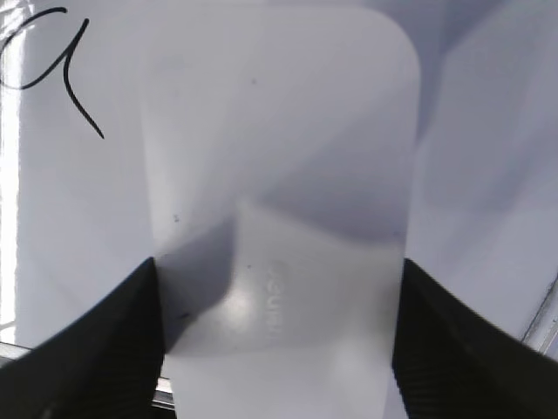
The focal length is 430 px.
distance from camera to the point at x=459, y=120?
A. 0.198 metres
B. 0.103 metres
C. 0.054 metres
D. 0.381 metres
A. 0.198 metres
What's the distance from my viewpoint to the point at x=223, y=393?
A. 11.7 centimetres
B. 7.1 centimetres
A. 11.7 centimetres
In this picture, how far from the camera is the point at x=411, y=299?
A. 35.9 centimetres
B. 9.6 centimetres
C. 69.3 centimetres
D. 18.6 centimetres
B. 9.6 centimetres
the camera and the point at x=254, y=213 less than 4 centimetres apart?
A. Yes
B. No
B. No
